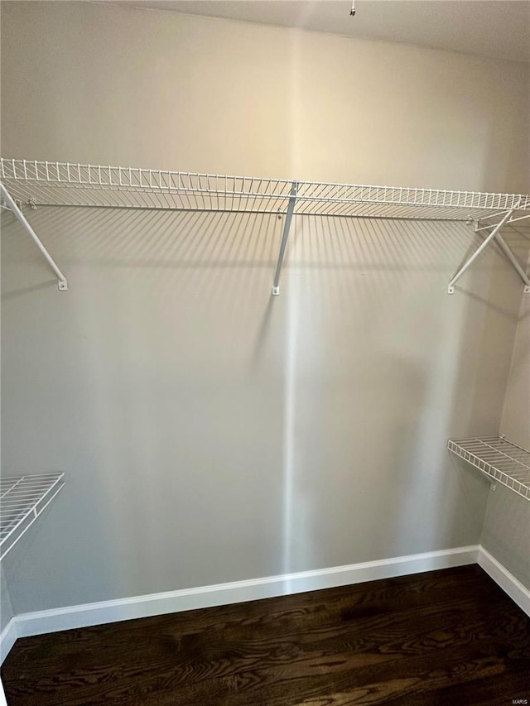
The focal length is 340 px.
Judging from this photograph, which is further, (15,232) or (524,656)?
(524,656)

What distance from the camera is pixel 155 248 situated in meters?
1.29

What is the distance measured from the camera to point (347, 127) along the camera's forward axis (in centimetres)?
132

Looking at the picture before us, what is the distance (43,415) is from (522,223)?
2.18 metres

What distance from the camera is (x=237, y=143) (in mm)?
1258

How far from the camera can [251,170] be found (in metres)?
1.28

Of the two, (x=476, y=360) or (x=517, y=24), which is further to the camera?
(x=476, y=360)

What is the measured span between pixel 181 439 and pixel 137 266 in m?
0.72

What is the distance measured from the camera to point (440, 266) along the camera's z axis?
1520 mm

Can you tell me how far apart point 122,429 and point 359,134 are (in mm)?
1499

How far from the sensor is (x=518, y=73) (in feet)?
4.65

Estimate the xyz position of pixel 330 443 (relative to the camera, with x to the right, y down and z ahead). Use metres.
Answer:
(0.30, 0.42, 1.60)

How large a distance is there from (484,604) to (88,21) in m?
2.88

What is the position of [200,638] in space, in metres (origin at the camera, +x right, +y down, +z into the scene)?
(-0.28, 1.25, 1.50)

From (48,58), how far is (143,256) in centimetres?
66

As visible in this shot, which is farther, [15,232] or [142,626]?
[142,626]

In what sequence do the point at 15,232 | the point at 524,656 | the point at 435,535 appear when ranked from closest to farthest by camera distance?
1. the point at 15,232
2. the point at 524,656
3. the point at 435,535

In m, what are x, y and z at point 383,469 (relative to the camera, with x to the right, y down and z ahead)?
(0.57, 0.57, 1.68)

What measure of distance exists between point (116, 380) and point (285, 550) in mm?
1140

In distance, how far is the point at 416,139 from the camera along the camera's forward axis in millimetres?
1379

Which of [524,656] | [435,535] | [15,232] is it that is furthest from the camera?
[435,535]

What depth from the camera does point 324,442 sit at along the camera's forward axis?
159 cm

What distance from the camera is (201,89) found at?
121 centimetres
